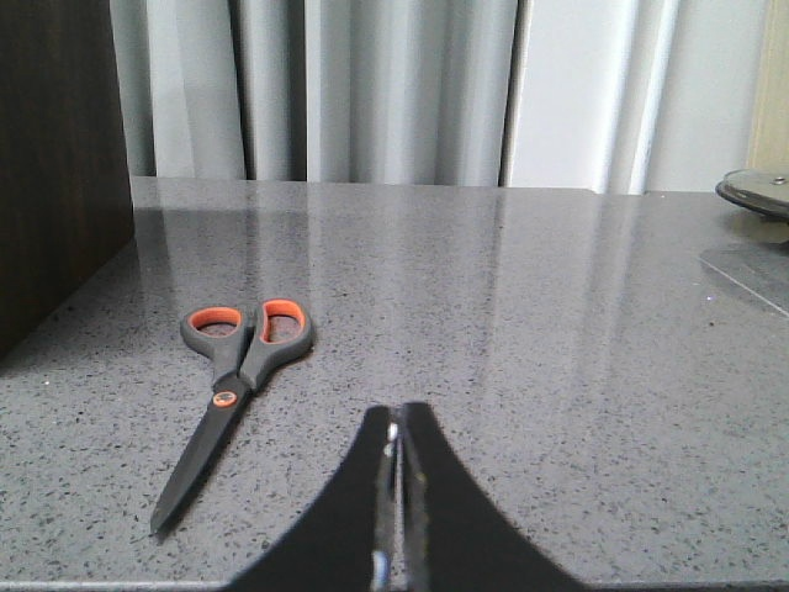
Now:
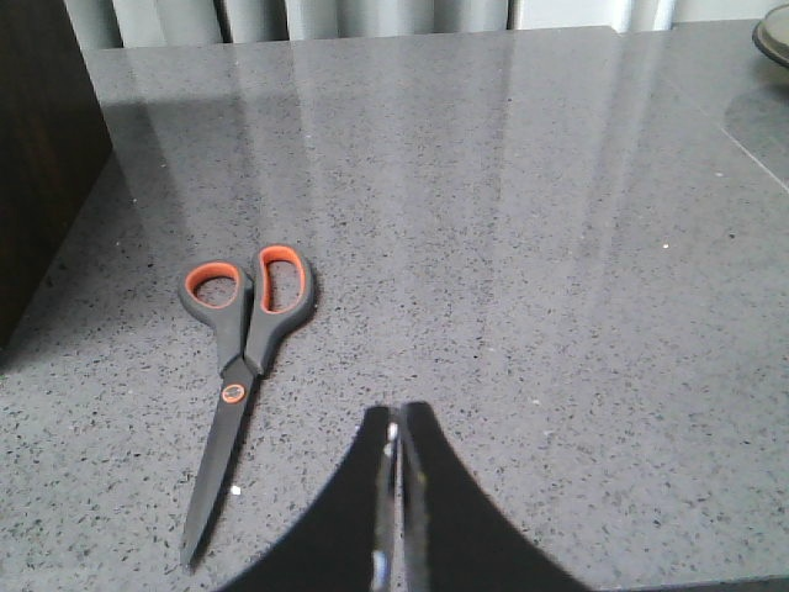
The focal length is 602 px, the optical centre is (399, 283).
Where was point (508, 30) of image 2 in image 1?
[500, 186]
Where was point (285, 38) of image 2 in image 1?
[303, 180]
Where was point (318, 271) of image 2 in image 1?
[317, 325]
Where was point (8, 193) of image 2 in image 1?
[40, 223]
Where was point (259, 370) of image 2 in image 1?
[252, 385]
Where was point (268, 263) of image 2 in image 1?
[269, 314]
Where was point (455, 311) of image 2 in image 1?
[448, 359]
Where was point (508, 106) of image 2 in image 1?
[500, 231]
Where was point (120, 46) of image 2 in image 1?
[153, 175]
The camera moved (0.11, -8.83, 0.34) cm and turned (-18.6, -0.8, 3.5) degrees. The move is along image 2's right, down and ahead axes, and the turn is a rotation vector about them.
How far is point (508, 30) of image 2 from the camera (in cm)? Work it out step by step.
Same point in image 1: (500, 186)
Lens distortion: small
Without the rotation = (500, 186) rotated by (18.6, 0.8, -3.5) degrees = (508, -42)
Shift in y = -42 - 30 = -72 px
Pixels from centre = -42 - 283 = -325 px
Depth = (focal length × move down - pixels from centre × move ahead) / shift = (602 × (-8.83) - (-325) × 0.34) / (-72) = (-5315.66 - (-110.5)) / (-72) = -5205.16 / (-72) = 72.3 cm
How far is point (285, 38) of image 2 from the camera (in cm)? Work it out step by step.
Same point in image 1: (303, 180)
Lens distortion: small
Without the rotation = (303, 180) rotated by (18.6, 0.8, -3.5) degrees = (288, -34)
Shift in y = -34 - 38 = -72 px
Pixels from centre = -34 - 283 = -317 px
Depth = (focal length × move down - pixels from centre × move ahead) / shift = (602 × (-8.83) - (-317) × 0.34) / (-72) = (-5315.66 - (-107.78)) / (-72) = -5207.88 / (-72) = 72.3 cm
